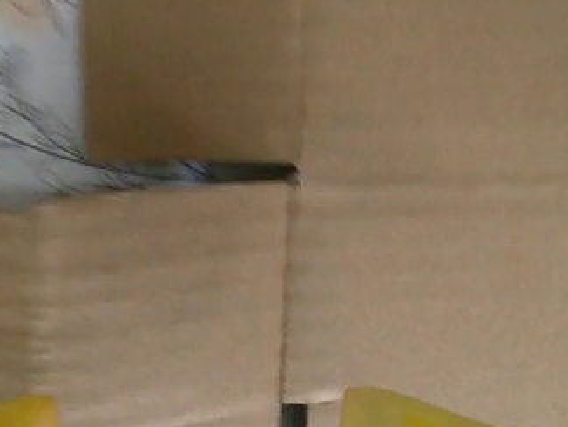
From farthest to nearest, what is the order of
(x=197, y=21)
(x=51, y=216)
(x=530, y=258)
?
(x=530, y=258), (x=197, y=21), (x=51, y=216)

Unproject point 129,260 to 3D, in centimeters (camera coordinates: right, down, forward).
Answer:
(-2.9, 0.9, 12.6)

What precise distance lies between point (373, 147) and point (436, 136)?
15 mm

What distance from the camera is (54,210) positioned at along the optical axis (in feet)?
0.383

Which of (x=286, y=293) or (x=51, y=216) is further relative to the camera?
(x=286, y=293)

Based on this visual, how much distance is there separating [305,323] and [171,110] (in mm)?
55

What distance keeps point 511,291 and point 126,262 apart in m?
0.092

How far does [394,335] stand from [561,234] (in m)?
0.047

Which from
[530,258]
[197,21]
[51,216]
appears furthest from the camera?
[530,258]

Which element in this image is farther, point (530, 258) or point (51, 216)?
point (530, 258)

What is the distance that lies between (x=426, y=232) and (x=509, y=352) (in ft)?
0.132

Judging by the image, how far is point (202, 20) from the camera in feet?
0.461

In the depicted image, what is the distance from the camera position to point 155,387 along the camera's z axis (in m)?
0.136

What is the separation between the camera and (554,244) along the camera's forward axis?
169 millimetres

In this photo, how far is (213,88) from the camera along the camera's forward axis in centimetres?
14.3

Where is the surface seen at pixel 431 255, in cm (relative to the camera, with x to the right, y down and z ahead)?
(3.2, 0.9, 15.8)

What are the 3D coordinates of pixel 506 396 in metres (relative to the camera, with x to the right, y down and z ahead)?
(0.053, 0.044, 0.177)

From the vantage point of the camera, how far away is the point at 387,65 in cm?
14.7

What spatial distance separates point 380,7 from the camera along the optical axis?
0.474ft

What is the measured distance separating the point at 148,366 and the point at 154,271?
2.0 cm

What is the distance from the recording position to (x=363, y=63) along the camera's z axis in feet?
0.475

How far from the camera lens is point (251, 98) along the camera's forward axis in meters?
0.142
